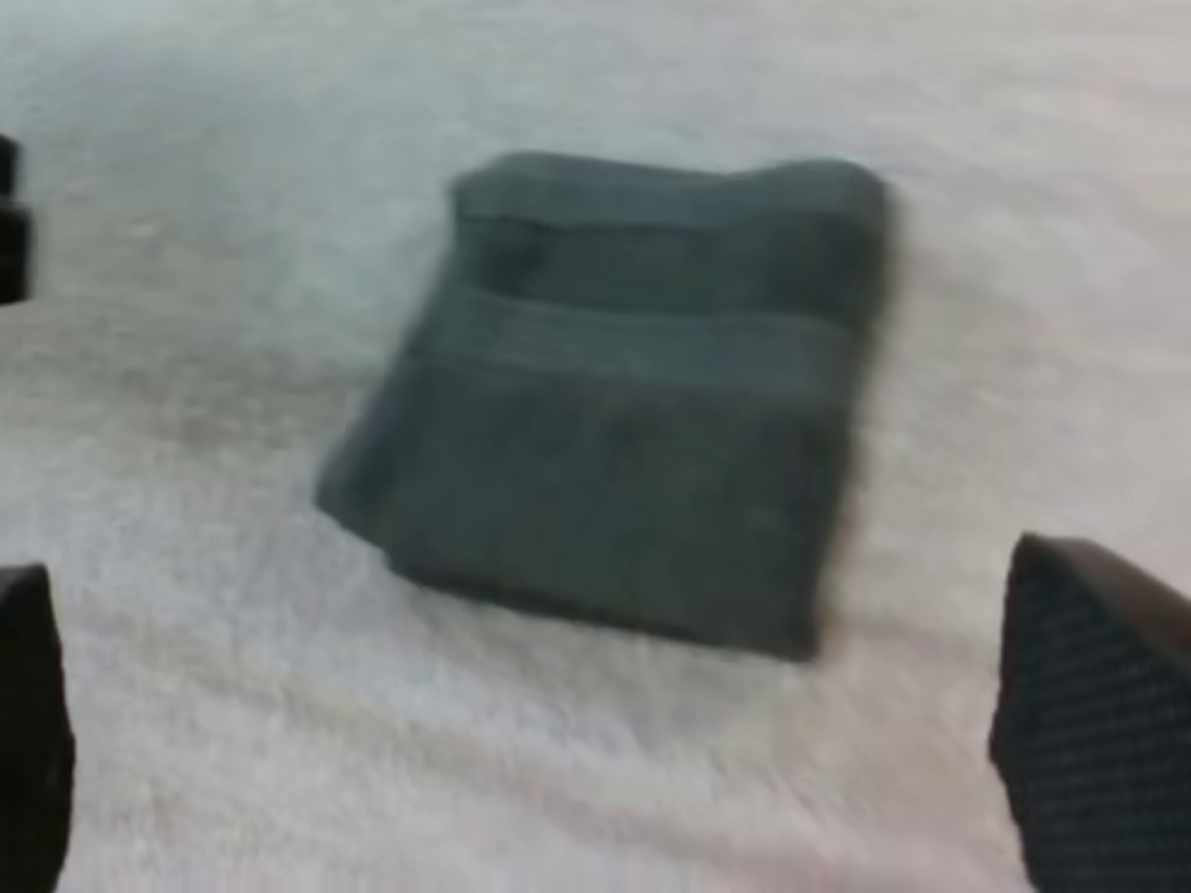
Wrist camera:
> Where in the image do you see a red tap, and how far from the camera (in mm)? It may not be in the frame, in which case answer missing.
missing
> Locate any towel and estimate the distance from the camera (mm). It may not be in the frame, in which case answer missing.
[639, 402], 446 mm
